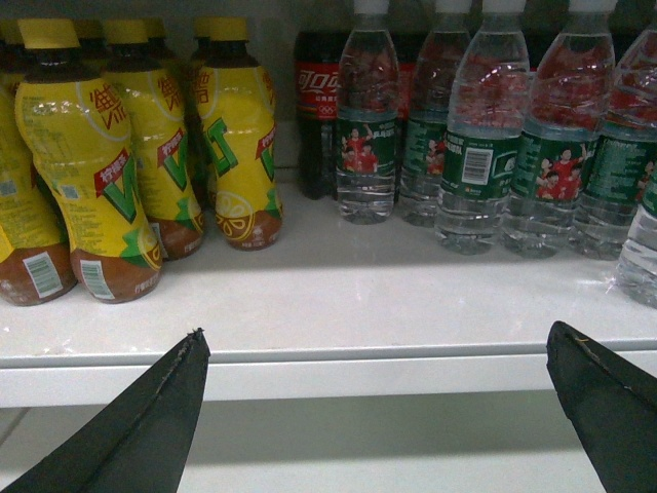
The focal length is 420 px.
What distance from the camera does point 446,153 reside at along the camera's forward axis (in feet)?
1.247

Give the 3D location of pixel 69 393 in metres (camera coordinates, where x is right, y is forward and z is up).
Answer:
(-0.188, 0.287, -0.094)

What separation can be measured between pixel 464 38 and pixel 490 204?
15.1 cm

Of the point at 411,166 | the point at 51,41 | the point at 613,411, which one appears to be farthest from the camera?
the point at 411,166

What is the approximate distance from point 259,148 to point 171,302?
150mm

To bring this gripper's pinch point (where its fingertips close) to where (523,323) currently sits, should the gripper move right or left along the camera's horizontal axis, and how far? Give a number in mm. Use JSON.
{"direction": "right", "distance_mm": 135}

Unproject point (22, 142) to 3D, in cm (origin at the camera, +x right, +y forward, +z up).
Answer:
(-22.2, 28.7, 8.3)

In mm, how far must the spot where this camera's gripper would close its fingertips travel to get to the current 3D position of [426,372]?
210

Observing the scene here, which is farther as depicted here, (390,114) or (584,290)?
(390,114)

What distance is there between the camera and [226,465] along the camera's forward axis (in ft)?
1.581

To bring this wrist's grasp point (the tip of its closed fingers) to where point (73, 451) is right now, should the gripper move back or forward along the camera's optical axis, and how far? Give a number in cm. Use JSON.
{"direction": "back", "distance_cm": 3.6}

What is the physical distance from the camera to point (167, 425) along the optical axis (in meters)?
0.079

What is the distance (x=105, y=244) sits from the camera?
306 mm

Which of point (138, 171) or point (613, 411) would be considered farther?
point (138, 171)

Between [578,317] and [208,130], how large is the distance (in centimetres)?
33.8

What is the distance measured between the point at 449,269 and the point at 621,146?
0.176m

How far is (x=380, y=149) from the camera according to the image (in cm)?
41.8

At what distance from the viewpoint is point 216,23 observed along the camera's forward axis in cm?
32.2

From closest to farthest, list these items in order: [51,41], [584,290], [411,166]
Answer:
[51,41] < [584,290] < [411,166]

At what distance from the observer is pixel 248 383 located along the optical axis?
29.1cm

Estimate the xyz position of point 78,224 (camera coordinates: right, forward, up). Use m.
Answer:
(-0.188, 0.297, 0.026)

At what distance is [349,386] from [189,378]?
8.71 inches

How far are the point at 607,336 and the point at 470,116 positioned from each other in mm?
203

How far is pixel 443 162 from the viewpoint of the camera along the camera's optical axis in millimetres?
385

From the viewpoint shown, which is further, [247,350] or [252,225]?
[252,225]

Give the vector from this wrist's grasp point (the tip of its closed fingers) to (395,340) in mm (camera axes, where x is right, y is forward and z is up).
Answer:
(34, 203, -37)

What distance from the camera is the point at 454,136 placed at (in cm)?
36.0
